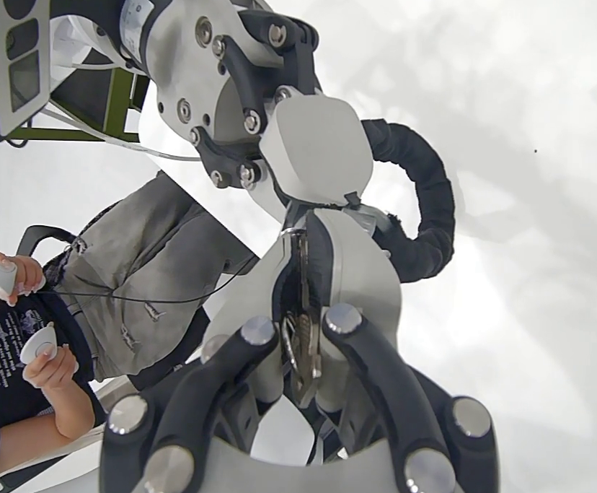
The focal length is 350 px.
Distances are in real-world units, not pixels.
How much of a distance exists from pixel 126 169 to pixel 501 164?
1.73 meters

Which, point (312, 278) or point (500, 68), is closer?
point (312, 278)

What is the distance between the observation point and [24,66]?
112 mm

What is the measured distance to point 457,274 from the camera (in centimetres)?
38.1

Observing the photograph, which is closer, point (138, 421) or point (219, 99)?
point (138, 421)

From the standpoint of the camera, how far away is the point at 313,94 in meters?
0.14

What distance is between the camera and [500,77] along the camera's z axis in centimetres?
31.8

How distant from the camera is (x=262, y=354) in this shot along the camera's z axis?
85 mm

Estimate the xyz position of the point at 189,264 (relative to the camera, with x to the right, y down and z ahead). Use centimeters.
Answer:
(-25.6, 4.3, 80.0)

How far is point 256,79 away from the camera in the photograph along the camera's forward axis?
14.1 centimetres

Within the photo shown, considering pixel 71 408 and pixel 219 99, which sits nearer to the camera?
pixel 219 99

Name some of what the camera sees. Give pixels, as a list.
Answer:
- silver metal key (301, 329)

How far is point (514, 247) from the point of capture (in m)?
0.34

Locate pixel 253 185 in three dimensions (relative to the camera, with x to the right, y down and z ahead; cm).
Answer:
(-2.3, -2.9, 16.8)

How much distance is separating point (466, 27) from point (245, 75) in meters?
0.30

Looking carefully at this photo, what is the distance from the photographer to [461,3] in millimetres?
320

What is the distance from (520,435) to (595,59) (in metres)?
0.40

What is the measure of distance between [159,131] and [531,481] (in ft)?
2.38
